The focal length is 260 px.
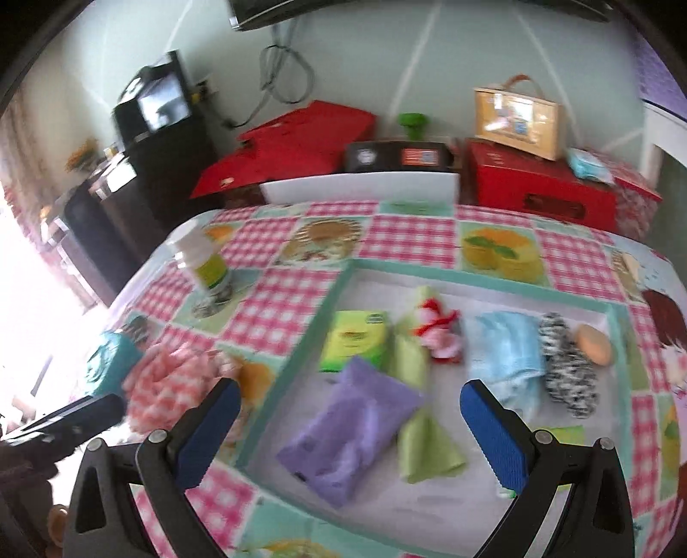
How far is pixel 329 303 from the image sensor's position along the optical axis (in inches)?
9.82

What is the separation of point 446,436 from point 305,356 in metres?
0.132

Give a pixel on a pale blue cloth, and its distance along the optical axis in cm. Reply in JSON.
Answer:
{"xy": [506, 348], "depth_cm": 17.1}

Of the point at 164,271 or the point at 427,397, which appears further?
the point at 164,271

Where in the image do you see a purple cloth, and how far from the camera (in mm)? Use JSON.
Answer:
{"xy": [347, 434], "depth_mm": 161}

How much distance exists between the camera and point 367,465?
15.1 cm

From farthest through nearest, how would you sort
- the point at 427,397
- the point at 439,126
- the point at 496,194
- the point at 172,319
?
the point at 439,126, the point at 496,194, the point at 172,319, the point at 427,397

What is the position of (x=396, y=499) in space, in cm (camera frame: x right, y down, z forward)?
(3.2, 13.2, 13.9)

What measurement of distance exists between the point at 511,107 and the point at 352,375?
23.12 inches

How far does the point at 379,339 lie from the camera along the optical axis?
8.04 inches

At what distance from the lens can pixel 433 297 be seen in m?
0.234

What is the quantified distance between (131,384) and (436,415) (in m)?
0.269

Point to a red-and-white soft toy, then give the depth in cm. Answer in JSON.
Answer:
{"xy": [437, 335], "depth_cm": 18.2}

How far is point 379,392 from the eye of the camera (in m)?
0.167

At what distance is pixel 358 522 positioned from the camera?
5.19 inches

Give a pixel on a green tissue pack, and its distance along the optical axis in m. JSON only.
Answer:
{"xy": [356, 339], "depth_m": 0.207}

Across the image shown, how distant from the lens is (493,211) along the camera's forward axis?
33.4 cm

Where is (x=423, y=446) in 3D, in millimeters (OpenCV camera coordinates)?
(49, 94, 150)

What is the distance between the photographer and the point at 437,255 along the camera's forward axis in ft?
0.969

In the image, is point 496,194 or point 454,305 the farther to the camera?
point 496,194

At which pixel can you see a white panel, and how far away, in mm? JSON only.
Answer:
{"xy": [360, 191], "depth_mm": 450}

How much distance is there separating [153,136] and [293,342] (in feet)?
2.490

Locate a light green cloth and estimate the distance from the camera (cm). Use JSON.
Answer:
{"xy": [411, 369], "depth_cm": 18.5}
